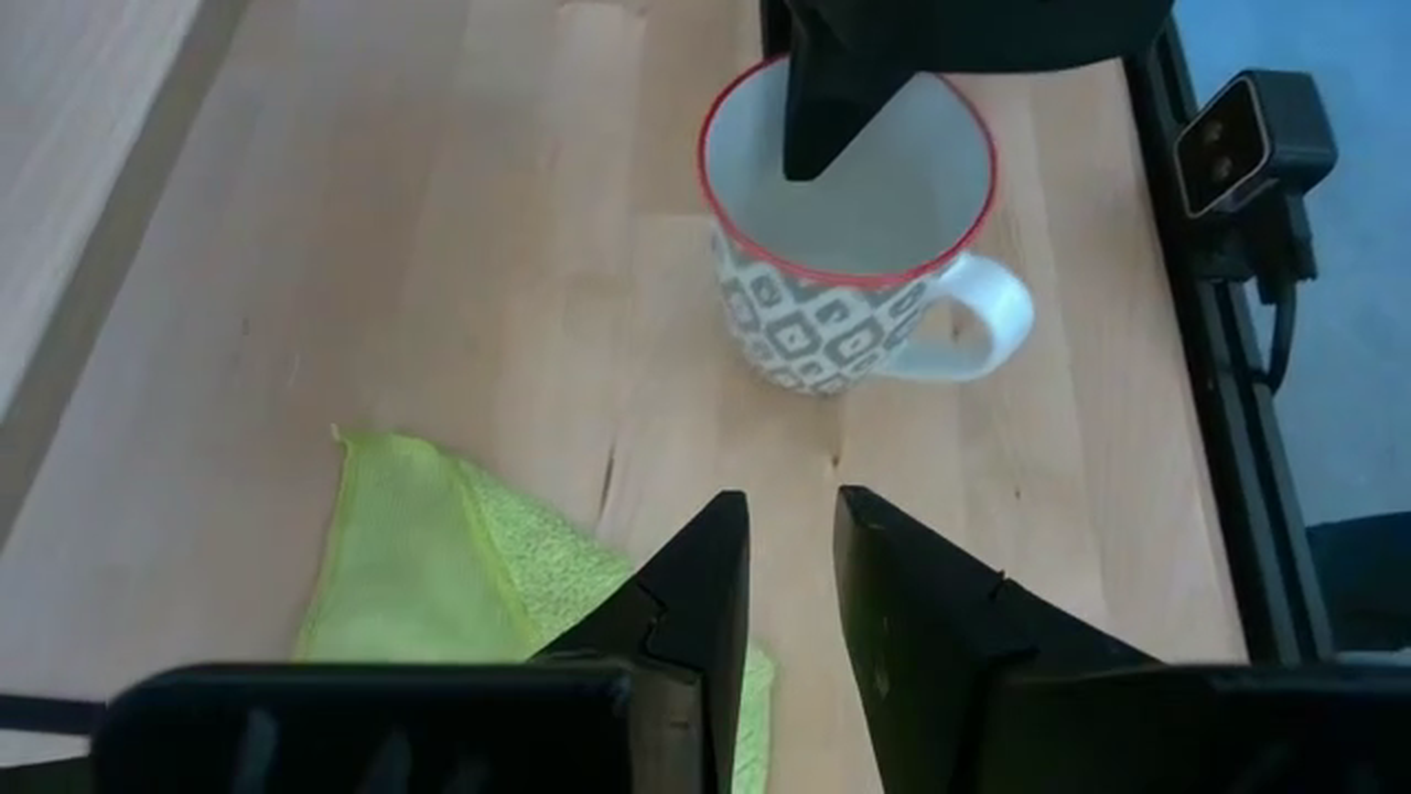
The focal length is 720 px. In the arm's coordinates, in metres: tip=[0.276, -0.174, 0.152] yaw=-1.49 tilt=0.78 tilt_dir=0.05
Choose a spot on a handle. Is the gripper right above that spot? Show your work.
Handle: pixel (977, 283)
Spot straight below the gripper: (732, 641)
Offset right in the picture: about 0.066 m
Offset up in the picture: about 0.086 m
Picture right, in the arm's axes = (cos(yaw), sin(yaw)) = (cos(-1.49), sin(-1.49)) = (0.081, -0.997)
Picture up, in the arm's axes = (-sin(yaw), cos(yaw)) = (0.997, 0.081)
Move = offset right * picture right + offset up * picture up = 0.066 * (0.081, -0.997) + 0.086 * (0.997, 0.081) = (0.091, -0.059) m
Goal = tip + move = (0.276, -0.174) + (0.091, -0.059) = (0.367, -0.233) m
Distance to move = sqrt(0.091^2 + (-0.059)^2) = 0.108 m
Lined up (within 0.02 m)? 0.108 >= 0.02, so no
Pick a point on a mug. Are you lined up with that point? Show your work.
Mug: pixel (849, 287)
Spot straight below the gripper: (732, 641)
Offset right in the picture: about 0.026 m
Offset up in the picture: about 0.074 m
Picture right, in the arm's axes = (cos(yaw), sin(yaw)) = (cos(-1.49), sin(-1.49)) = (0.081, -0.997)
Picture up, in the arm's axes = (-sin(yaw), cos(yaw)) = (0.997, 0.081)
Move = offset right * picture right + offset up * picture up = 0.026 * (0.081, -0.997) + 0.074 * (0.997, 0.081) = (0.076, -0.020) m
Goal = tip + move = (0.276, -0.174) + (0.076, -0.020) = (0.352, -0.194) m
Distance to move = sqrt(0.076^2 + (-0.020)^2) = 0.079 m
Lined up (within 0.02 m)? 0.079 >= 0.02, so no
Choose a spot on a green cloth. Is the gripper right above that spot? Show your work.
Green cloth: pixel (464, 574)
Spot straight below the gripper: (732, 641)
Offset right in the picture: about -0.097 m
Offset up in the picture: about 0.023 m
Picture right, in the arm's axes = (cos(yaw), sin(yaw)) = (cos(-1.49), sin(-1.49)) = (0.081, -0.997)
Picture up, in the arm's axes = (-sin(yaw), cos(yaw)) = (0.997, 0.081)
Move = offset right * picture right + offset up * picture up = -0.097 * (0.081, -0.997) + 0.023 * (0.997, 0.081) = (0.015, 0.099) m
Goal = tip + move = (0.276, -0.174) + (0.015, 0.099) = (0.291, -0.075) m
Distance to move = sqrt(0.015^2 + 0.099^2) = 0.100 m
Lined up (within 0.02 m)? 0.100 >= 0.02, so no
